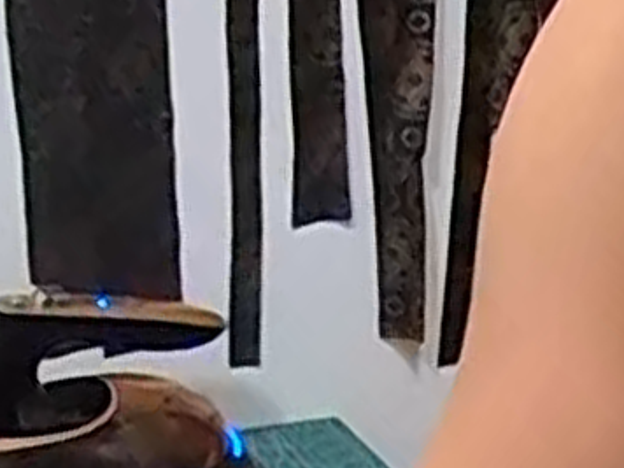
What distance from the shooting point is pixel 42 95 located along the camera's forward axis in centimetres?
91.2

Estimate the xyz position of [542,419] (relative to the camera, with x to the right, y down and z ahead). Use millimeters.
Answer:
(55, 44, 305)

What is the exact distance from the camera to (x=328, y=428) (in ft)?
3.612

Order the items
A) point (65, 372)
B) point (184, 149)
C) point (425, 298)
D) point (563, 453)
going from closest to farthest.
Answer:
point (563, 453) → point (65, 372) → point (184, 149) → point (425, 298)

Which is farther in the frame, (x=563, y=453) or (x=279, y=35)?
(x=279, y=35)

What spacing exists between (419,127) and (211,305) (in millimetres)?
224

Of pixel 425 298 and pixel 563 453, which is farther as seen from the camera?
pixel 425 298

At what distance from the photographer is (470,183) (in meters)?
1.116

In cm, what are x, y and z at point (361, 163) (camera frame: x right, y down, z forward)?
(4.2, -5.9, 106.6)

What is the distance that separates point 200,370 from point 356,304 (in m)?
0.148

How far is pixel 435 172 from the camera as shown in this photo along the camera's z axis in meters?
1.078

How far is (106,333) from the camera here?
889 mm

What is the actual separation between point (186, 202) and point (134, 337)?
131 millimetres

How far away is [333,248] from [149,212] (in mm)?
170

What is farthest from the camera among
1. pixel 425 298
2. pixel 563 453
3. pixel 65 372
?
pixel 425 298

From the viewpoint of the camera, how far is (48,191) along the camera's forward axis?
0.939m

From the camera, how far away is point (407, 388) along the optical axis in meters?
1.145

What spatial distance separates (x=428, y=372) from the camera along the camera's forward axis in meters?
1.148

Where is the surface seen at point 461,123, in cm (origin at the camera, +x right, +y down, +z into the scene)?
(12.7, -9.4, 107.2)

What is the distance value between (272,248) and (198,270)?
64 millimetres

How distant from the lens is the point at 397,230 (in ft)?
3.515

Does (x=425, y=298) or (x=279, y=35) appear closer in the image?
(x=279, y=35)

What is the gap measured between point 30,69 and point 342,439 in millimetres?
412
